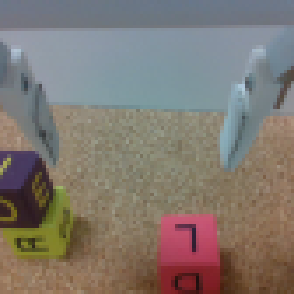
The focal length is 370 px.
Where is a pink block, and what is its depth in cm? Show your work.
Location: (187, 250)
Edges: (159, 253), (218, 253)
Apparent size = 218 - 159 = 59 px
Actual size: about 3.2 cm
Distance from the camera = focal length * actual size / apparent size = 370 * 3.2 / 59 = 20.1 cm
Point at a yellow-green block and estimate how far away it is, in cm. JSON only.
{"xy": [43, 229], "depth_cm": 23.0}
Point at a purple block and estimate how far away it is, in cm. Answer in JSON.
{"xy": [26, 180], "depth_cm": 21.0}
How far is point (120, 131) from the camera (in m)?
0.350
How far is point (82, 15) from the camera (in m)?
0.367
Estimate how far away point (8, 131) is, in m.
0.359
